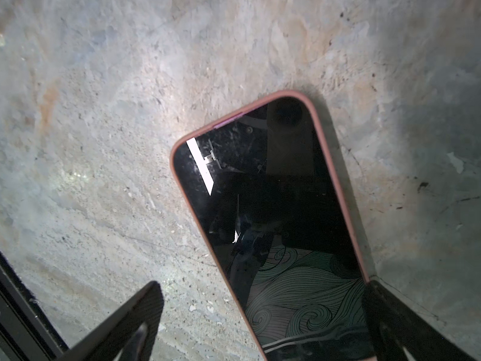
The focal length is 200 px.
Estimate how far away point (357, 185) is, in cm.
10.5
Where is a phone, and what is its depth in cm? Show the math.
Position in the image: (253, 169)
Opposite edges: (216, 264), (348, 215)
Size in pixels = √((348 − 216)² + (264 − 215)²) = 141 px
Real size ≈ 7.4 cm
Depth = focal length × real size / size in pixels = 200 × 7.4 / 141 = 10.5 cm
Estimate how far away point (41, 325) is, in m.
0.159
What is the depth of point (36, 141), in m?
0.119
